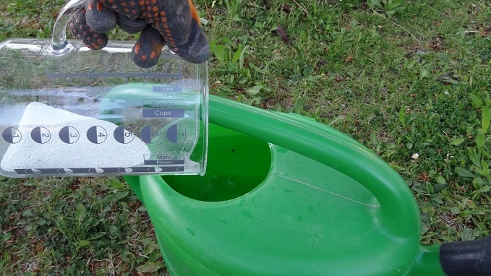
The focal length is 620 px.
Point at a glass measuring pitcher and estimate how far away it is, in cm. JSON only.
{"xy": [90, 108], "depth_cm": 47.2}
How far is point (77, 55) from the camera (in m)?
0.50
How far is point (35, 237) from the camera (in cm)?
65.2
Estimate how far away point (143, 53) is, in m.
0.43
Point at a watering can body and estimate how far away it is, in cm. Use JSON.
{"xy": [300, 230], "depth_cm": 43.1}
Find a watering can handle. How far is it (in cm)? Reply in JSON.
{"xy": [326, 154], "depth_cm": 38.9}
